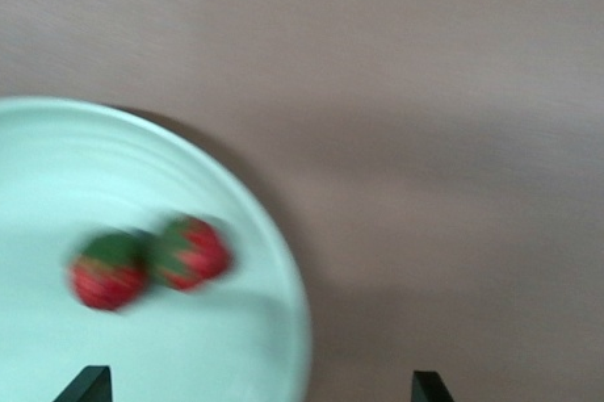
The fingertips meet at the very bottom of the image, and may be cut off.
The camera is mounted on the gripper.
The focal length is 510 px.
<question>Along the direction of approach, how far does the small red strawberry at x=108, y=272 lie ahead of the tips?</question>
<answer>4.2 centimeters</answer>
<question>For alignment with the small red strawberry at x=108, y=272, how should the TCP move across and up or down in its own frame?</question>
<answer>Left by 6.4 centimeters, up by 3.2 centimeters</answer>
